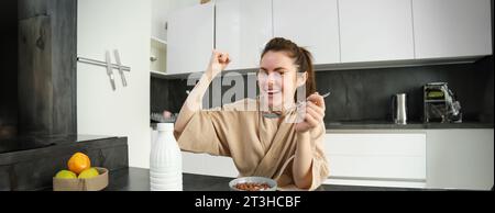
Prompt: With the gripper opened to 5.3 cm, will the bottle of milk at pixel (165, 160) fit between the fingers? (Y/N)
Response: N

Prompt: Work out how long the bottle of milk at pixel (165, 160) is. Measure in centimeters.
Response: 20.1

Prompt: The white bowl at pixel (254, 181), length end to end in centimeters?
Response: 14.5

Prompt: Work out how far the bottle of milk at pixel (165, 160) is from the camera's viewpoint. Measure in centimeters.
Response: 90.8

